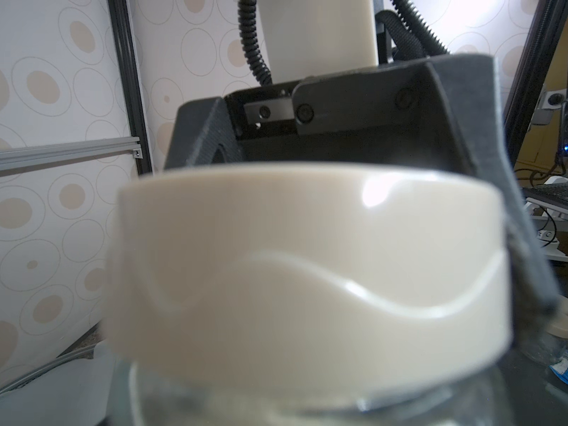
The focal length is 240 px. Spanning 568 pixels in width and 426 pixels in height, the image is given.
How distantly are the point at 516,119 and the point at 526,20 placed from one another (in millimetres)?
197

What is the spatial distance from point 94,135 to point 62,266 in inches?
12.46

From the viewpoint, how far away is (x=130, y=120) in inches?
29.70

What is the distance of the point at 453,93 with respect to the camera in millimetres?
58

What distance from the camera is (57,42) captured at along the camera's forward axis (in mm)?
568

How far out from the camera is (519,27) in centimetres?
49.3

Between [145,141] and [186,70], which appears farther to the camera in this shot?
[145,141]

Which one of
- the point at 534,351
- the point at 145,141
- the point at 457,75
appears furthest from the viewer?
the point at 145,141

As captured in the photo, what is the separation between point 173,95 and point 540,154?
0.985 m

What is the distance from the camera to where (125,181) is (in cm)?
76.6

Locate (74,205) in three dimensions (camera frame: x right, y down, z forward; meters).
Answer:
(-0.515, -0.018, 0.634)

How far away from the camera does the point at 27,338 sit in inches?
22.38

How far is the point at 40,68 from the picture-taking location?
0.543 metres

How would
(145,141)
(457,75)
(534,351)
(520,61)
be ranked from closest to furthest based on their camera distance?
(457,75) → (520,61) → (534,351) → (145,141)

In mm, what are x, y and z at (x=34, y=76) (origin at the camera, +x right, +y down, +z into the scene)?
(-512, -265, 537)

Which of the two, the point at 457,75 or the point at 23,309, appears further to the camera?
the point at 23,309

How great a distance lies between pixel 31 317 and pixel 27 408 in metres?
0.443

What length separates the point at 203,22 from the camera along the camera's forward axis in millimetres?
646

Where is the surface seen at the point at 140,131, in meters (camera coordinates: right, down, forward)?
(-0.434, -0.232, 0.767)

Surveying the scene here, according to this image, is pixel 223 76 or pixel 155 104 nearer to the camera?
pixel 223 76

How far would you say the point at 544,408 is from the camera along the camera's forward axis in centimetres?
45.2

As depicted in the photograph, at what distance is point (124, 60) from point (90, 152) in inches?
10.79

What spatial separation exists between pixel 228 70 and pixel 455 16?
568 millimetres
